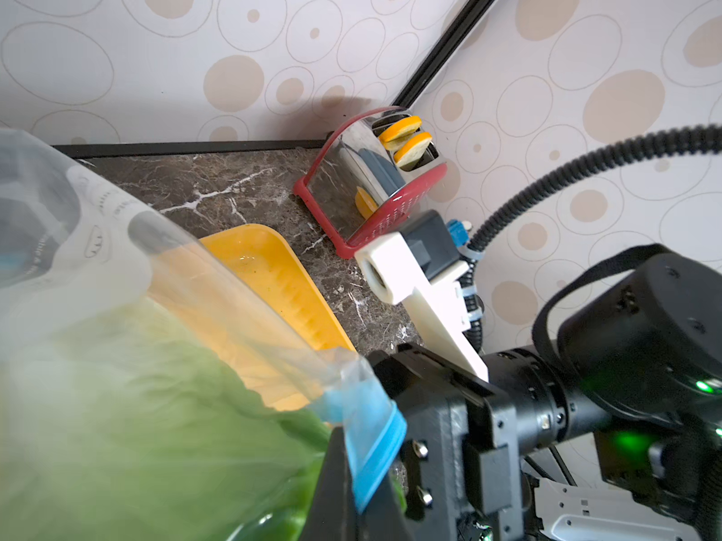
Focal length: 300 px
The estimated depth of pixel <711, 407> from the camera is 13.0 cm.
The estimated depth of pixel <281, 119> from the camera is 63.9 cm.
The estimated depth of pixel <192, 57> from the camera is 43.7 cm.
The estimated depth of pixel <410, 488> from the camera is 14.3 cm.
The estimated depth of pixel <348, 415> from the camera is 9.3 cm.
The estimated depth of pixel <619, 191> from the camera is 56.1 cm.
